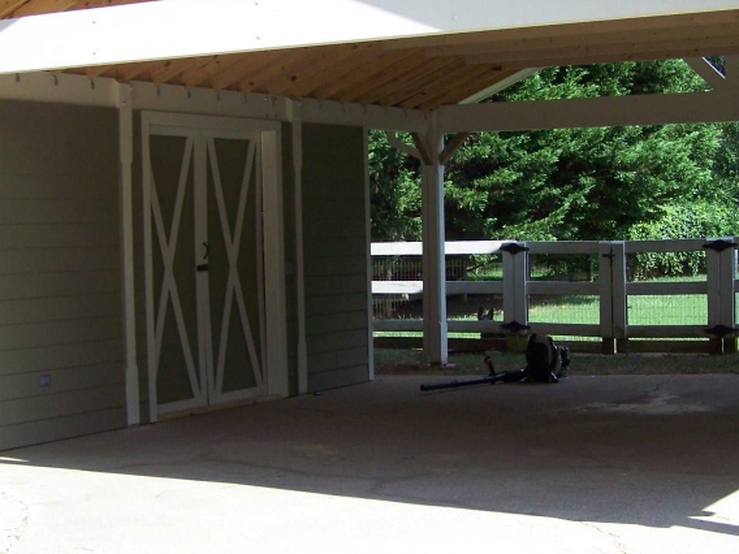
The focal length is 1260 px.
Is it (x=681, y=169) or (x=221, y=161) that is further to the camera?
(x=681, y=169)

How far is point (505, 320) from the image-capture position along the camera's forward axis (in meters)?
15.1

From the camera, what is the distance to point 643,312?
16.9 m

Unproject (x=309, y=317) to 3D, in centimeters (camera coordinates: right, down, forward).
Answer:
(-56, 38, 1179)

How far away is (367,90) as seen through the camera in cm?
1211

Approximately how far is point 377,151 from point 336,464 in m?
15.0

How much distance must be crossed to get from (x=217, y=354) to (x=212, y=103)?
6.96 ft

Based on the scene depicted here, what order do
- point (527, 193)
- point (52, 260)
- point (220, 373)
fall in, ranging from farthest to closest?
point (527, 193) > point (220, 373) > point (52, 260)

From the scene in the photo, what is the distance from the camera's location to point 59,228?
910 cm

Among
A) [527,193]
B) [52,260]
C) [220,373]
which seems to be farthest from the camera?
[527,193]

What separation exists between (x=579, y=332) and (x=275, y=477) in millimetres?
7597

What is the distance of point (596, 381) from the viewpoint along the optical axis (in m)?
12.2

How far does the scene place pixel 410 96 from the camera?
12.7 meters

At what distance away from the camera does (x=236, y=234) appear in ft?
36.1

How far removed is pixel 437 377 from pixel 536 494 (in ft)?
18.8

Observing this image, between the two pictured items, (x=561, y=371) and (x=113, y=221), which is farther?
(x=561, y=371)

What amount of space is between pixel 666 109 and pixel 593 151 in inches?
472

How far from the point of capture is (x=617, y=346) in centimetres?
1460

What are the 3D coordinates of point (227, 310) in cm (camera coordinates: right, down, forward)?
(-123, 29, 1091)

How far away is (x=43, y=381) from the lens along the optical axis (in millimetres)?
9043

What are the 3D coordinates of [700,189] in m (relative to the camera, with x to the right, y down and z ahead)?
(7.38, -1.96, 28.21)

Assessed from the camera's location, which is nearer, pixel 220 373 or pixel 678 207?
pixel 220 373

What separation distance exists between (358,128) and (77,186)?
402 centimetres
